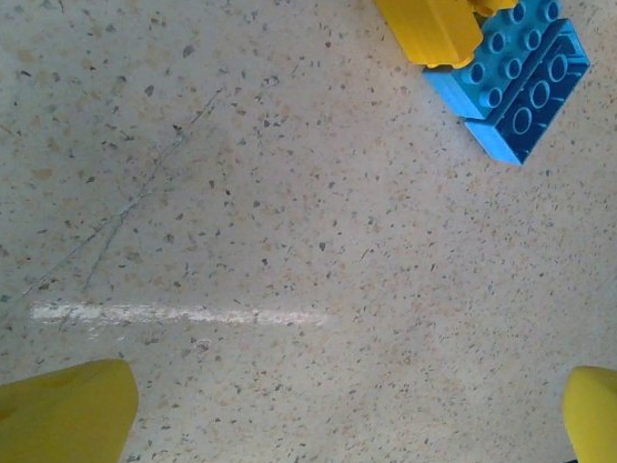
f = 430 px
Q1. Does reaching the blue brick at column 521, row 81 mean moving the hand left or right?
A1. right

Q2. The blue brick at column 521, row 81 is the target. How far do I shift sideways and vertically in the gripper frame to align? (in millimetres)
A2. 79 mm to the right / 43 mm up

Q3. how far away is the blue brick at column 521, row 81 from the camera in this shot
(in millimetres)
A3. 197 mm

